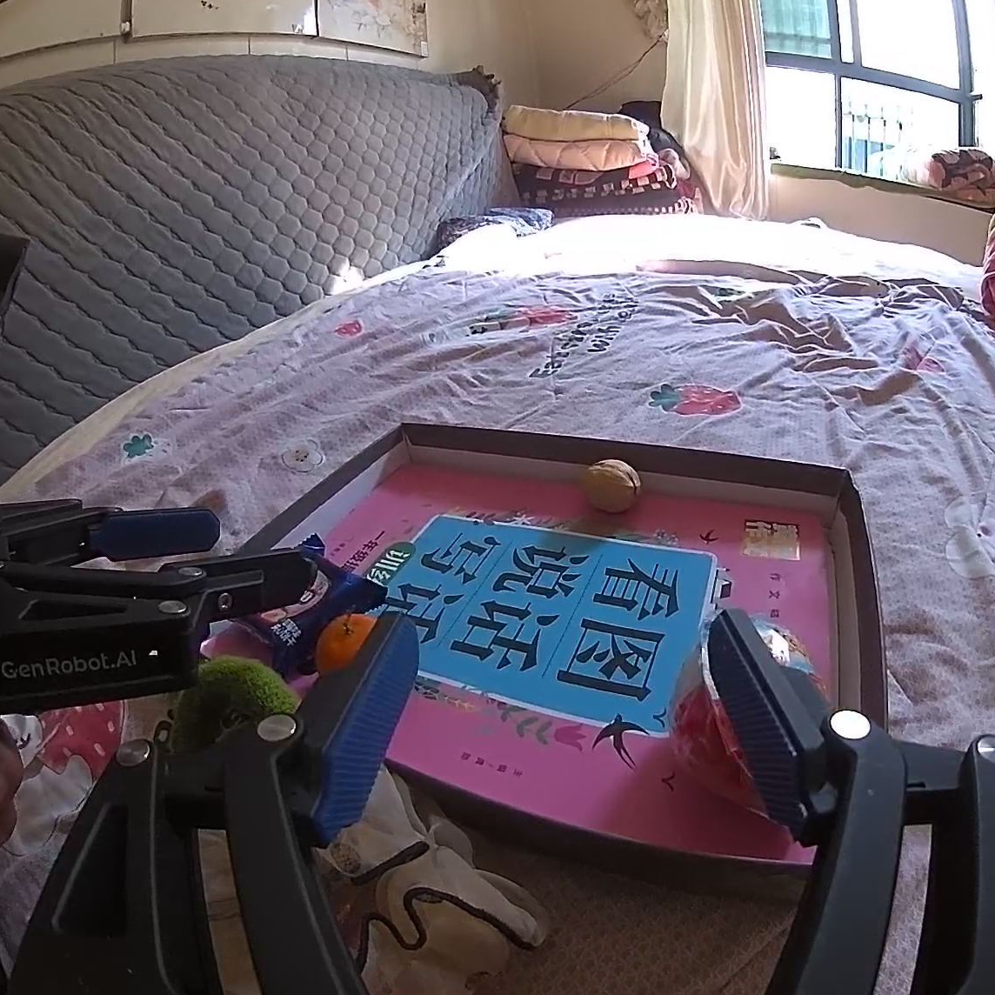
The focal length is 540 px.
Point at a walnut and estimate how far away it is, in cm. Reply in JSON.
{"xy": [612, 485], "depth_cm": 30.0}
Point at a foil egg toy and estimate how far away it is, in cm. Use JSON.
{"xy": [699, 733], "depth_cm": 13.9}
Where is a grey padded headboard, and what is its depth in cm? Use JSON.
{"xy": [182, 203], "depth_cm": 61.3}
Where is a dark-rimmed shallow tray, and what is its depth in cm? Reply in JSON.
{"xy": [862, 568], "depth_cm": 21.9}
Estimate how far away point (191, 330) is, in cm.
67.7
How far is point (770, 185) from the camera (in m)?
2.285
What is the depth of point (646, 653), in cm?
21.9
